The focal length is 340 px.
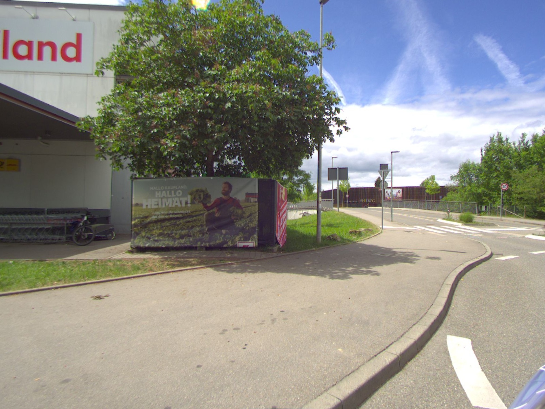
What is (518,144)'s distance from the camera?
35252mm

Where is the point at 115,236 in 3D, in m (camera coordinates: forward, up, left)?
(13.55, -1.21, 6.24)

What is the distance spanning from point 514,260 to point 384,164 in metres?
16.1

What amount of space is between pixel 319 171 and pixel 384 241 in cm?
369

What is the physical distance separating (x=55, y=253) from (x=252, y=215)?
558 centimetres

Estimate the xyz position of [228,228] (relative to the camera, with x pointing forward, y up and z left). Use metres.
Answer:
(9.59, -0.66, 1.25)

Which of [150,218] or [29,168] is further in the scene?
[29,168]

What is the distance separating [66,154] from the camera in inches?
619

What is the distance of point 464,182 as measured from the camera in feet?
131

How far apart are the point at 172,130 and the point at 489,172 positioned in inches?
1574

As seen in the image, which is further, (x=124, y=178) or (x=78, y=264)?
(x=124, y=178)

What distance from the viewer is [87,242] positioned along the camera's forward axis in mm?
11490

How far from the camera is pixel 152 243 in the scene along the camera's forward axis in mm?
9405

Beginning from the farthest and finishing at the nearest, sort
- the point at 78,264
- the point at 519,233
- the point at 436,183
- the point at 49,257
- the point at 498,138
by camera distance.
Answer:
the point at 436,183 > the point at 498,138 > the point at 519,233 > the point at 49,257 > the point at 78,264

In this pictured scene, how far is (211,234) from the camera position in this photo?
31.3 feet

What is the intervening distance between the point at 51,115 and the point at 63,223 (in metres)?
3.80

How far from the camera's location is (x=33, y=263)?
25.2ft

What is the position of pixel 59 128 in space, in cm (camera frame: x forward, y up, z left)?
(1356, 290, 845)

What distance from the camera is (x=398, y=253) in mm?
9428

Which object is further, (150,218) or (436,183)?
(436,183)

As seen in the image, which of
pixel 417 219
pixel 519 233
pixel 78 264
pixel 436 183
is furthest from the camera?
pixel 436 183

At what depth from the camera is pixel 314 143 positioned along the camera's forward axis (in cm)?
1186

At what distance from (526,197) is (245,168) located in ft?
103
